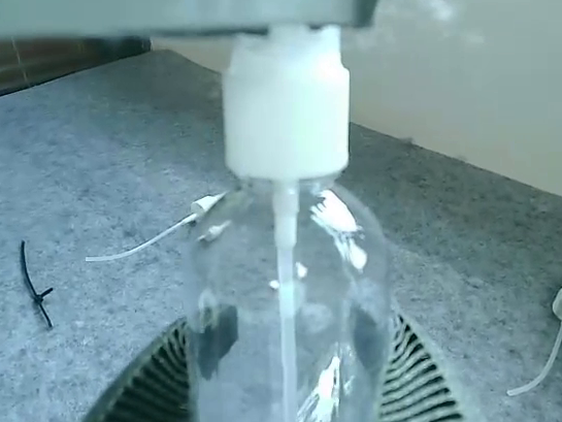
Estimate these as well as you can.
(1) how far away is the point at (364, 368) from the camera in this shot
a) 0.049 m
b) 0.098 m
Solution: b
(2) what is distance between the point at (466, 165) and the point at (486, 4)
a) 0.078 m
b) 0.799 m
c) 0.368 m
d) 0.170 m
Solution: d
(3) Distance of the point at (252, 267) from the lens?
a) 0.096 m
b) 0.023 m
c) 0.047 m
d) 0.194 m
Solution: a
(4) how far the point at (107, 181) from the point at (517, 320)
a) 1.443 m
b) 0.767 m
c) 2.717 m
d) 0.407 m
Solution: d
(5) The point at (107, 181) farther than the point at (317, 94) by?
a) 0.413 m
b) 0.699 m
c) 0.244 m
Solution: a
